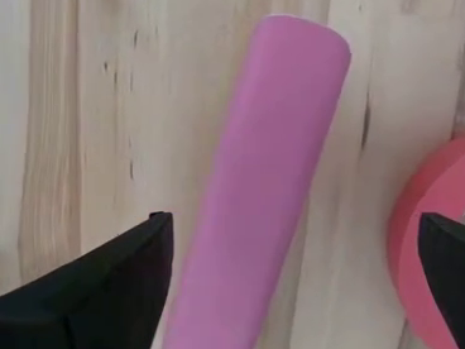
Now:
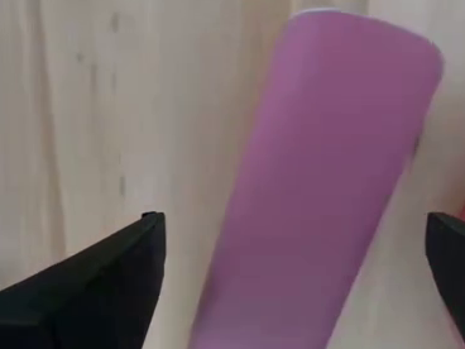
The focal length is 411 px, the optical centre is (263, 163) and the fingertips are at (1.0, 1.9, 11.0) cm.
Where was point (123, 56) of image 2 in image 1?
[139, 67]
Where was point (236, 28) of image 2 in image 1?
[228, 47]
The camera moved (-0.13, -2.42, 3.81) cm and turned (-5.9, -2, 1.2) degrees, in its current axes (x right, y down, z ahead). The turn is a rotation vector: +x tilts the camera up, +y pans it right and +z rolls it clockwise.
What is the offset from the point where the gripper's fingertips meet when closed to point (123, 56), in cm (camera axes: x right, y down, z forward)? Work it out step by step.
Match in image 1: (139, 67)
Lens distortion: small
Corrected for the turn = (139, 67) rotated by (5.9, 2, -1.2) degrees = (149, 25)
Shift in y = 25 - 56 = -31 px
Pixels from centre = 25 - 163 = -138 px
Depth = (focal length * move down - pixels from centre * move ahead) / shift = (411 * (-2.42) - (-138) * 3.81) / (-31) = (-994.62 - (-525.78)) / (-31) = -468.84 / (-31) = 15.1 cm
Right of the camera = (x - centre x) * depth / focal length = (123 - 263) * 15.1 / 411 = -5.1 cm
Down from the camera = (y - centre y) * depth / focal length = (56 - 163) * 15.1 / 411 = -3.9 cm
From the fingertips = (right, down, depth) - fingertips = (-5.1, -3.9, 15.1) - (1.0, 1.9, 11.0) = (-6.1, -5.8, 4.1) cm
Would the fingertips close on that exact spot? no
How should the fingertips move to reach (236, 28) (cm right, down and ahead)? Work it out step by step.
Match in image 1: (228, 47)
Lens distortion: small
Corrected for the turn = (228, 47) rotated by (5.9, 2, -1.2) degrees = (238, 1)
Shift in y = 1 - 28 = -27 px
Pixels from centre = 1 - 163 = -162 px
Depth = (focal length * move down - pixels from centre * move ahead) / shift = (411 * (-2.42) - (-162) * 3.81) / (-27) = (-994.62 - (-617.22)) / (-27) = -377.4 / (-27) = 14.0 cm
Right of the camera = (x - centre x) * depth / focal length = (236 - 263) * 14.0 / 411 = -0.9 cm
Down from the camera = (y - centre y) * depth / focal length = (28 - 163) * 14.0 / 411 = -4.6 cm
From the fingertips = (right, down, depth) - fingertips = (-0.9, -4.6, 14.0) - (1.0, 1.9, 11.0) = (-1.9, -6.5, 3.0) cm
Would the fingertips close on that exact spot? no
